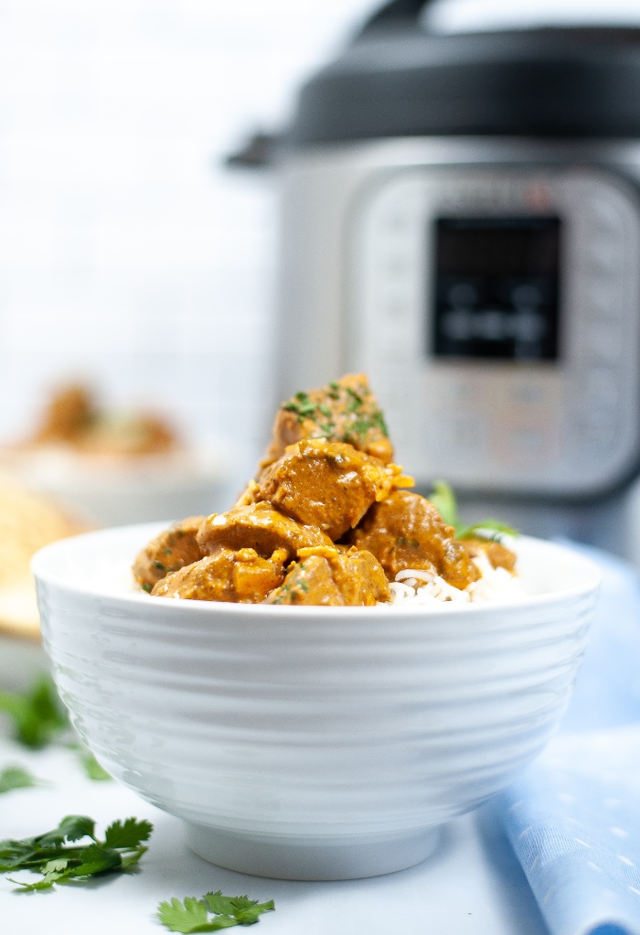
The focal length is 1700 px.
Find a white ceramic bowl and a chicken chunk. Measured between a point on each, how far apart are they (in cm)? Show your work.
White ceramic bowl: at (308, 706), depth ≈ 41.7 cm
Chicken chunk: at (328, 483), depth ≈ 46.4 cm
Gap across the image ≈ 5.5 cm
Depth gap = 46.4 − 41.7 = 4.7 cm
Straight-line distance = √(gap across the image² + depth gap²) = √(5.5² + 4.7²) = 7.2 cm
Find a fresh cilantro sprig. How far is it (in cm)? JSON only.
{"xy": [454, 519], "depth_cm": 52.9}
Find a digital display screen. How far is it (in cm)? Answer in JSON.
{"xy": [497, 288], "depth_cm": 75.6}
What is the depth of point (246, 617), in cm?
41.1
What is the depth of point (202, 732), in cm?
42.6
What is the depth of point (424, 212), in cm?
76.3
